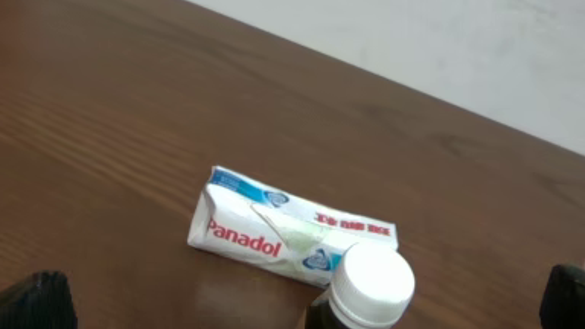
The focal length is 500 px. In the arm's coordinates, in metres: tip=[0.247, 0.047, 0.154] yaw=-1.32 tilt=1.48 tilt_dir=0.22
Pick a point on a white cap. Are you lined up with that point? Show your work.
White cap: pixel (372, 285)
Going straight down, the gripper lands: below the picture
Gap right in the picture ≈ 0.050 m
Gap up in the picture ≈ 0.061 m
Picture right, in the arm's axes = (cos(yaw), sin(yaw)) = (cos(-1.32), sin(-1.32)) = (0.248, -0.969)
Picture up, in the arm's axes = (-sin(yaw), cos(yaw)) = (0.969, 0.248)
Move = gap right × picture right + gap up × picture up = 0.050 × (0.248, -0.969) + 0.061 × (0.969, 0.248) = (0.072, -0.033) m
Goal = tip + move = (0.247, 0.047) + (0.072, -0.033) = (0.319, 0.014) m
Distance to move = √(0.072² + (-0.033)²) = 0.079 m
Lined up (within 0.02 m)? 0.079 ≥ 0.02, so no
